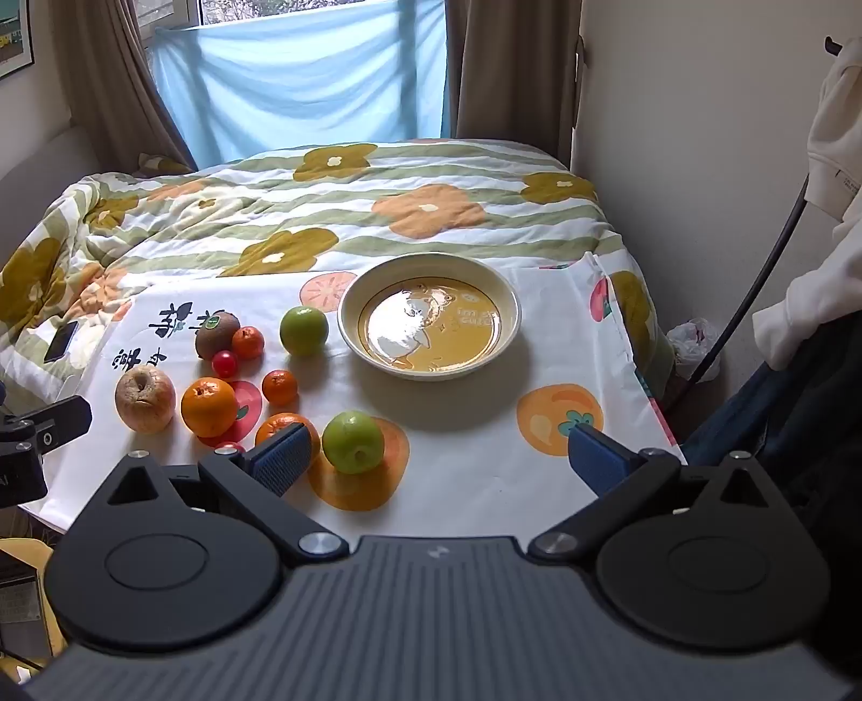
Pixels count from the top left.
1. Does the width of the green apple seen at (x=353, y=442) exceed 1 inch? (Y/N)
Y.
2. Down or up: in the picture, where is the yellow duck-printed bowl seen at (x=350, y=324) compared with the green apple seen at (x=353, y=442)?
up
